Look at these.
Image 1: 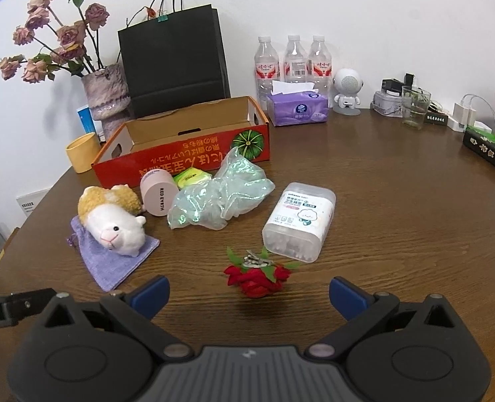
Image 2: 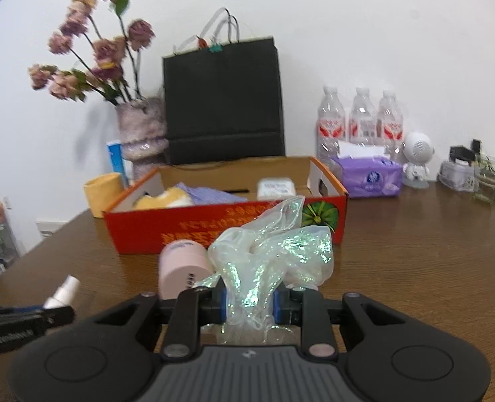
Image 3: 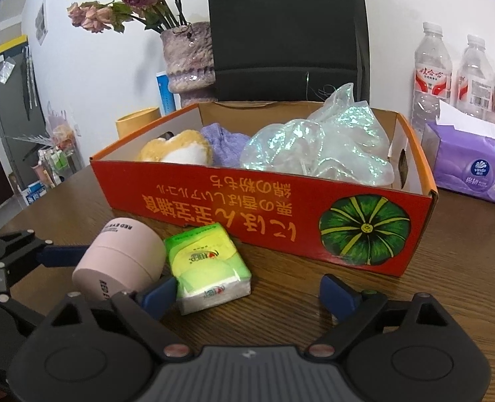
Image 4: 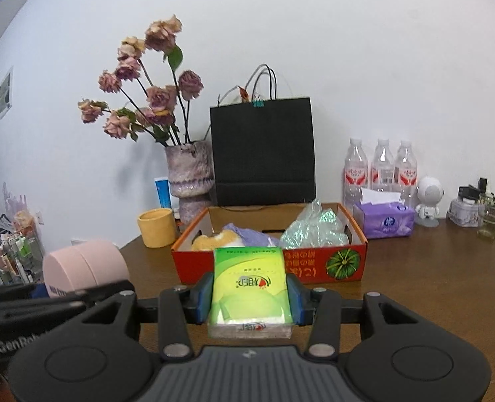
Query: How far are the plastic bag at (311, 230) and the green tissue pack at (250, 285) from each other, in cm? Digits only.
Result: 30.1
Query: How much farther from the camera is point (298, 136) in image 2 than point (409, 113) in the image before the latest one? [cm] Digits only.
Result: 24.2
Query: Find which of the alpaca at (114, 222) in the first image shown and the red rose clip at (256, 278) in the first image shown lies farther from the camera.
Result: alpaca
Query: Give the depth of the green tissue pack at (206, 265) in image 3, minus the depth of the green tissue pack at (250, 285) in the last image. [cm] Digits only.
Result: 3.0
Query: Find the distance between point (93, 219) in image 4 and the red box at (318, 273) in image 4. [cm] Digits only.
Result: 106.9
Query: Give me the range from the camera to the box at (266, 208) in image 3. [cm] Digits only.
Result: 16.9
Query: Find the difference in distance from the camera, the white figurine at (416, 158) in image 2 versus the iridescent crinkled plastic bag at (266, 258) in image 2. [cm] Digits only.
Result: 35.6
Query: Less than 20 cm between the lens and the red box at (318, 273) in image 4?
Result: no
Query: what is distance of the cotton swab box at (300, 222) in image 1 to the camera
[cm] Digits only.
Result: 25.3
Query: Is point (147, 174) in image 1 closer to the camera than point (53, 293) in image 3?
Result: no
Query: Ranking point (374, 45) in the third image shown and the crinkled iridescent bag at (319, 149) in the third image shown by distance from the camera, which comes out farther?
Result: point (374, 45) in the third image shown
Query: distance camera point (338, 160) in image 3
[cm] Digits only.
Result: 16.0
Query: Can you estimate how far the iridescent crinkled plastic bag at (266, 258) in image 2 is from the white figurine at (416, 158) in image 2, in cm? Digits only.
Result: 54.6
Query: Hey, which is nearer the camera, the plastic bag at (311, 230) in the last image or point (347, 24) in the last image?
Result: plastic bag at (311, 230) in the last image
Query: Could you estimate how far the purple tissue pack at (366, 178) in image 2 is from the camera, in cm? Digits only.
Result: 43.7
